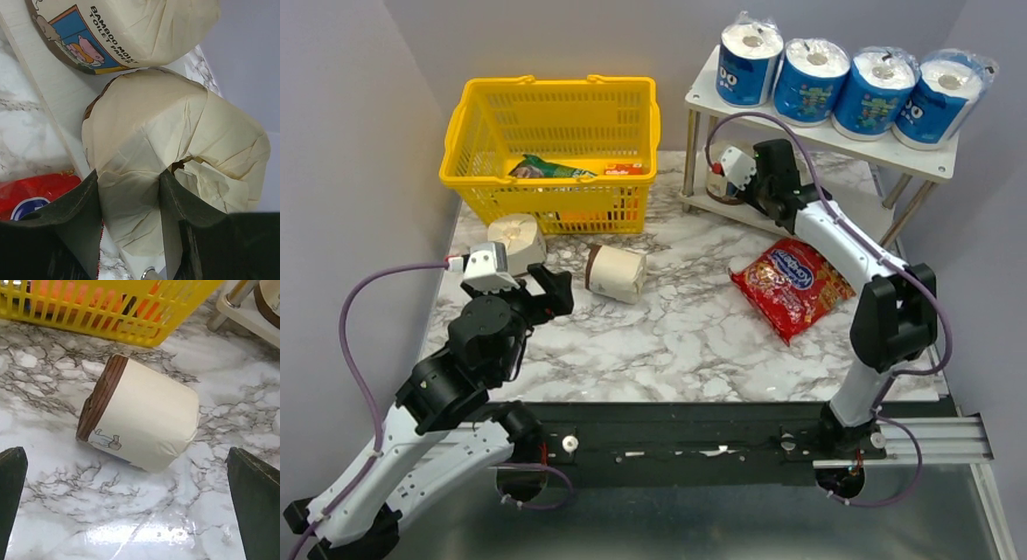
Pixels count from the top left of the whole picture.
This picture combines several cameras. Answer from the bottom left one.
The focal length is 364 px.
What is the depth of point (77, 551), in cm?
39.5
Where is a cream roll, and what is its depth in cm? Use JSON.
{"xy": [140, 413], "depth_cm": 37.3}
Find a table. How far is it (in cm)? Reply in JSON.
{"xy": [120, 542], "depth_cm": 41.5}
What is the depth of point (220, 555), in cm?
45.3
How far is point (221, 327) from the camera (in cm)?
64.1
